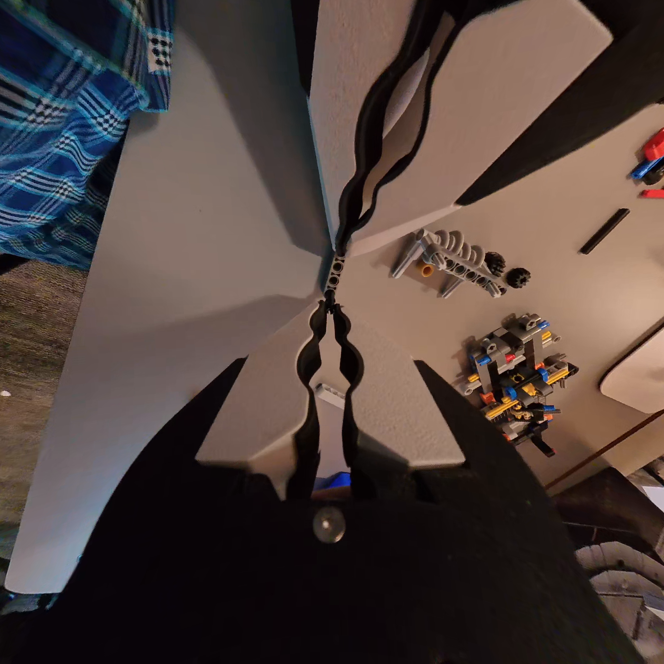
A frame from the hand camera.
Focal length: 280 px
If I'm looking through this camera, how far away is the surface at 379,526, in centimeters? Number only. 4.9
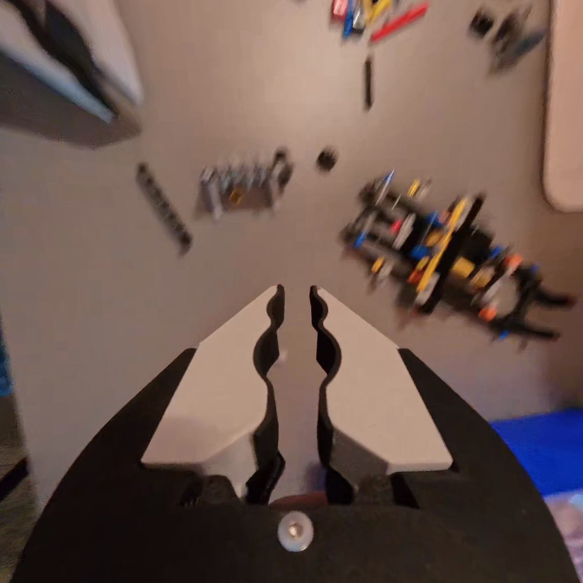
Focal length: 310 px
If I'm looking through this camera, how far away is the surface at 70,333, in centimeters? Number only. 20.7
